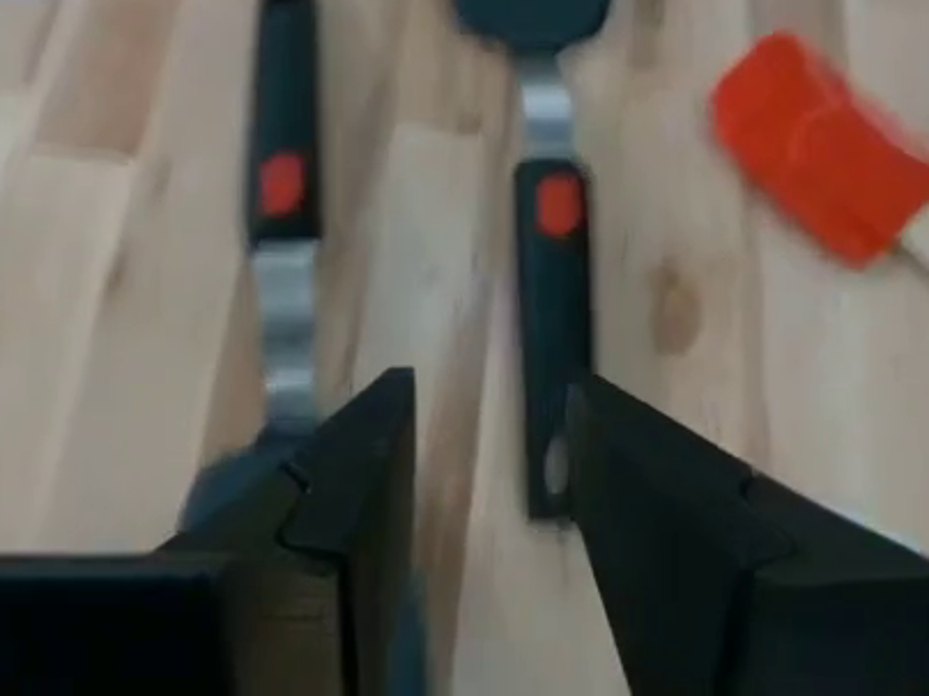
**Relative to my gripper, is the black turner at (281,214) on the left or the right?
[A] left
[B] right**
[A]

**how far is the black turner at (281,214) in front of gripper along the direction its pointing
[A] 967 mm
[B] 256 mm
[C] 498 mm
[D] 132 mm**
[D]

